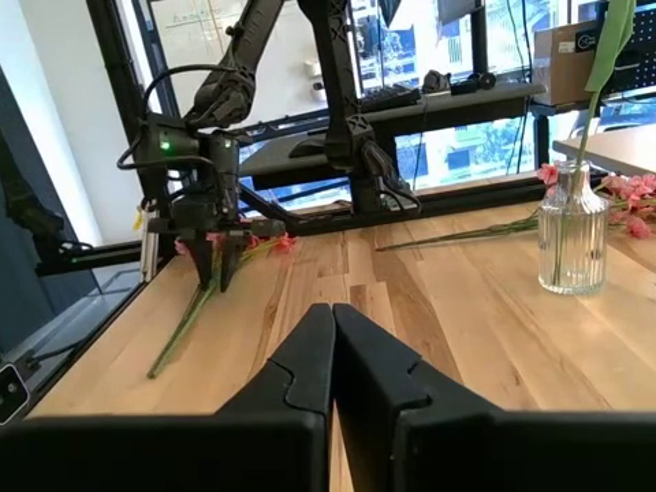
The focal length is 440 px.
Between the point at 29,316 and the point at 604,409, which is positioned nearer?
the point at 604,409

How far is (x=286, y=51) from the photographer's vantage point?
307.7 centimetres

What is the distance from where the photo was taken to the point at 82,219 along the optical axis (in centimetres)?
321.2

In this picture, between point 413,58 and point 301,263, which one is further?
point 413,58

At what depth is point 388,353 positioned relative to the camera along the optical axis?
0.078m

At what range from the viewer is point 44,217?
0.785 m

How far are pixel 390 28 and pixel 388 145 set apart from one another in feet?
8.102

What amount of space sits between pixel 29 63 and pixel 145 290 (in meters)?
3.109

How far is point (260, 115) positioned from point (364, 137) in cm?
265.4

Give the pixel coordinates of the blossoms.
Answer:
[261,243]

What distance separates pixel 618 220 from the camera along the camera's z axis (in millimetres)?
594

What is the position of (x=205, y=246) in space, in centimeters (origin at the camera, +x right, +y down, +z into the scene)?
(-16.6, 0.1, 59.1)

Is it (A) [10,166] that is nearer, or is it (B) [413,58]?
(A) [10,166]

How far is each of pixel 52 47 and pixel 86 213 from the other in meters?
1.197

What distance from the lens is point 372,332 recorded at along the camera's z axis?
0.087m

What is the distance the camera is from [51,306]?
268.3cm

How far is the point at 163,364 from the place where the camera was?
454 millimetres

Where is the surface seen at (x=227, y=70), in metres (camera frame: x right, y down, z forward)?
(-0.129, -0.224, 0.559)
